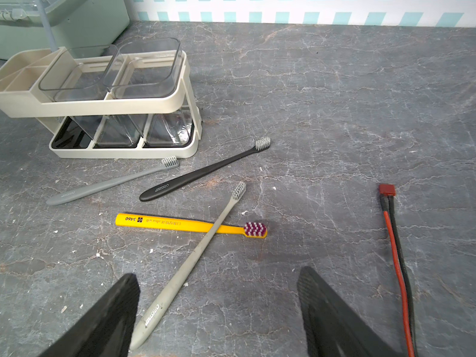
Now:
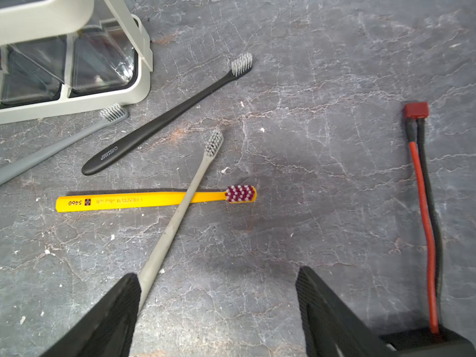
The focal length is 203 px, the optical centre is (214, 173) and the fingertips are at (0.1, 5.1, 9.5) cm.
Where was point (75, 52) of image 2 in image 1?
[152, 121]
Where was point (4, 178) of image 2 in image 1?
[81, 194]
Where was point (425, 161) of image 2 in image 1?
[396, 227]
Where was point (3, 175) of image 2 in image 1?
[81, 192]
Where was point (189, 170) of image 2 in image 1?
[217, 209]
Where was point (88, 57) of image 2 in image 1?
[162, 125]
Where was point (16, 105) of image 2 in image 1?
[105, 147]
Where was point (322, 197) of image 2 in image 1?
[318, 243]
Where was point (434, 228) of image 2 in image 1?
[405, 279]
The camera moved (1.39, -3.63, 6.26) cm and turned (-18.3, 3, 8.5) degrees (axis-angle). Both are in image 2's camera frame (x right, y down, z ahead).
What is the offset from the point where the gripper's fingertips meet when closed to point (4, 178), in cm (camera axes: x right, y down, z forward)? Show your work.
Match in image 1: (81, 194)
Lens distortion: small
Without the rotation = (81, 194) rotated by (18.3, -3, -8.5) degrees = (65, 150)
Shift in x = 65 - 4 = 61 px
Pixels from centre = 65 - 214 = -149 px
Depth = (focal length * move right - pixels from centre * move ahead) / shift = (203 * 1.39 - (-149) * 6.26) / 61 = (282.17 - (-932.74)) / 61 = 1214.91 / 61 = 19.9 cm
Right of the camera = (x - centre x) * depth / focal length = (4 - 214) * 19.9 / 203 = -20.6 cm
Down from the camera = (y - centre y) * depth / focal length = (178 - 173) * 19.9 / 203 = 0.5 cm
Offset = (right, down, depth) - fingertips = (-20.6, 0.5, 19.9) - (0.1, 5.1, 9.5) = (-20.7, -4.6, 10.4) cm
Between the fingers? no
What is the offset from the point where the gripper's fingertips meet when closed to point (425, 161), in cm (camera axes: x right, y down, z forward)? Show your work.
Match in image 1: (396, 227)
Lens distortion: small
Without the rotation = (396, 227) rotated by (18.3, -3, -8.5) degrees = (377, 135)
Shift in x = 377 - 425 = -48 px
Pixels from centre = 377 - 214 = 163 px
Depth = (focal length * move right - pixels from centre * move ahead) / shift = (203 * 1.39 - 163 * 6.26) / (-48) = (282.17 - 1020.38) / (-48) = -738.21 / (-48) = 15.4 cm
Right of the camera = (x - centre x) * depth / focal length = (425 - 214) * 15.4 / 203 = 16.0 cm
Down from the camera = (y - centre y) * depth / focal length = (161 - 173) * 15.4 / 203 = -0.9 cm
Offset = (right, down, depth) - fingertips = (16.0, -0.9, 15.4) - (0.1, 5.1, 9.5) = (15.9, -6.0, 5.9) cm
Between the fingers? no
